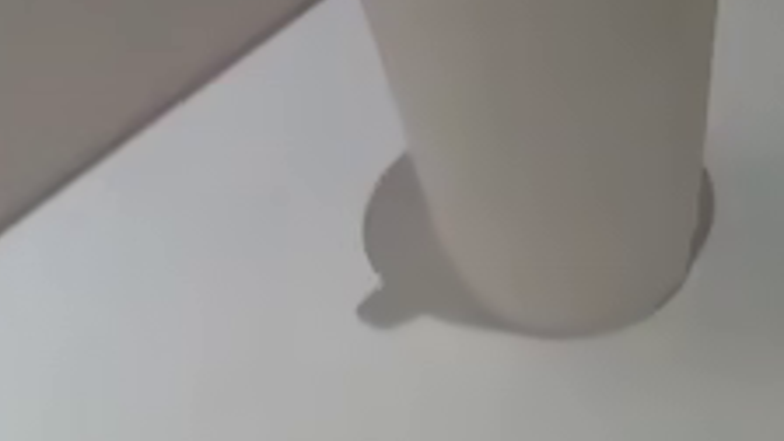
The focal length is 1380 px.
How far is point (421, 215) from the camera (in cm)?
38.5
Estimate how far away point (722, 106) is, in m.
0.405
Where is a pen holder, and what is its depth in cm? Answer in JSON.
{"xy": [540, 57], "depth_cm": 26.5}
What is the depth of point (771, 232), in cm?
36.4
